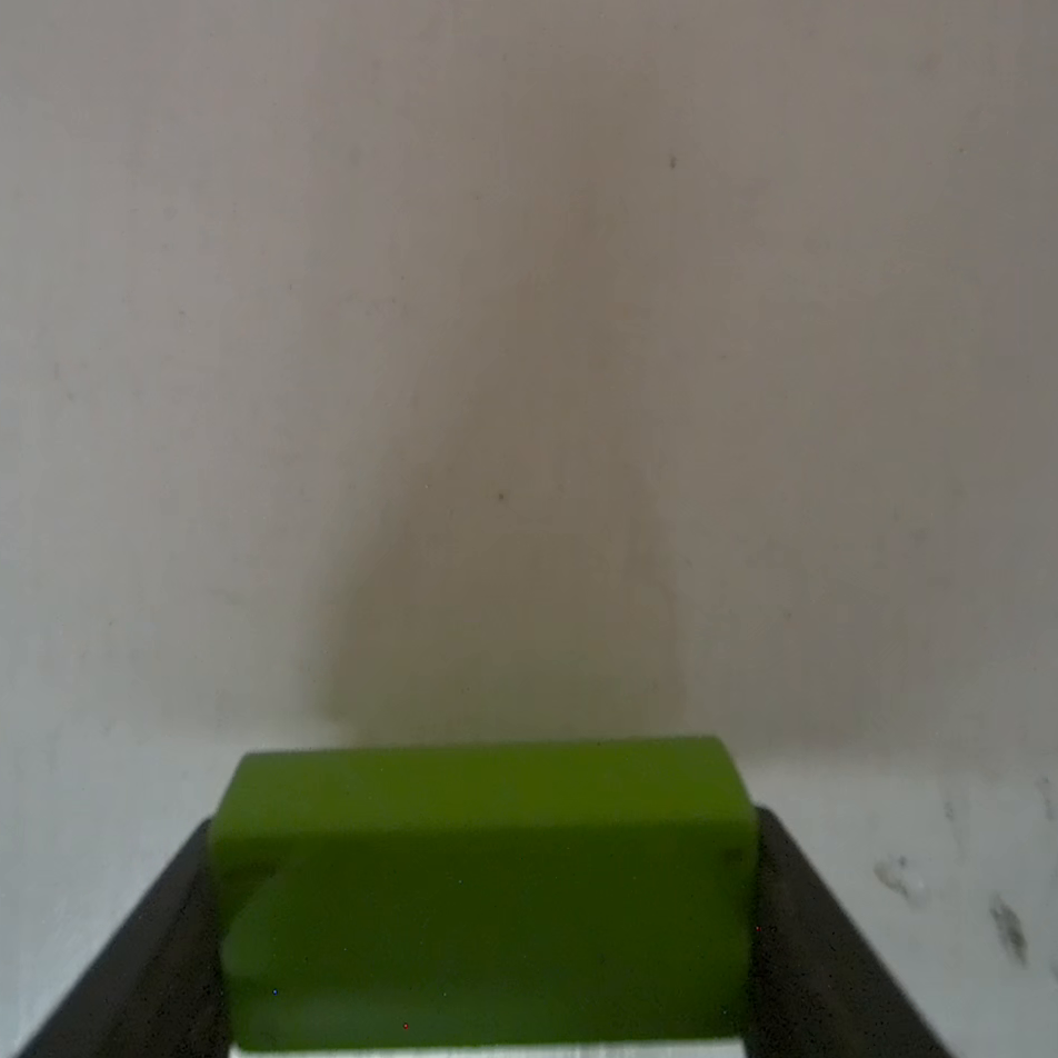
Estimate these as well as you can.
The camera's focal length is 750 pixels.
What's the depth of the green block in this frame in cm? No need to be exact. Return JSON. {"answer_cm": 8}
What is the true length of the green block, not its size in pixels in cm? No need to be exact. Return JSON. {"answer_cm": 6}
